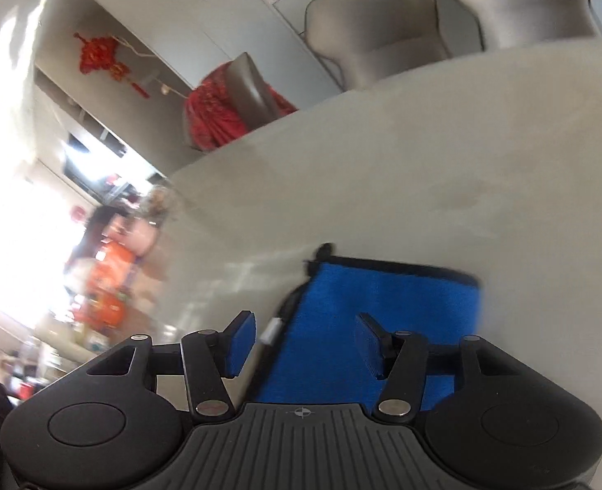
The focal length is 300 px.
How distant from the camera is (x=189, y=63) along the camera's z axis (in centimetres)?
137.2

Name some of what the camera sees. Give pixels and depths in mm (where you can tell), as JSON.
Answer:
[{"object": "towel", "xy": [385, 304]}, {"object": "red cushion", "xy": [211, 113], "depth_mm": 1034}]

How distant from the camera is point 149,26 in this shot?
46.53 inches

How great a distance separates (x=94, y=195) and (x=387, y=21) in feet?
16.401

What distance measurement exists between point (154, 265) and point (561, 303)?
0.623 meters

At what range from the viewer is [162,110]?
2.660m

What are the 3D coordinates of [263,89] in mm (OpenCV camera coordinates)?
(-120, -492, 881)

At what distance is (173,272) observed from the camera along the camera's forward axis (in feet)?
1.582

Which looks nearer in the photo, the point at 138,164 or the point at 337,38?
the point at 337,38

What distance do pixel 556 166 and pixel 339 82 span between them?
4.110 feet

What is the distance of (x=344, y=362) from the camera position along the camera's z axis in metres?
0.181

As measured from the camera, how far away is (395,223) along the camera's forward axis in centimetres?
24.8

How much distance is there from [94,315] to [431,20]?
109.6cm

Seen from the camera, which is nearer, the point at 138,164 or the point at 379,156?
the point at 379,156

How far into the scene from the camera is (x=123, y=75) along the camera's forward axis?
2.302 m

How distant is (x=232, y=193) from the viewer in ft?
1.649

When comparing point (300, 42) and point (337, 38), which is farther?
point (300, 42)

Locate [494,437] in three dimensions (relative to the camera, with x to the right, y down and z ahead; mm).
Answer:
(37, 37, 41)
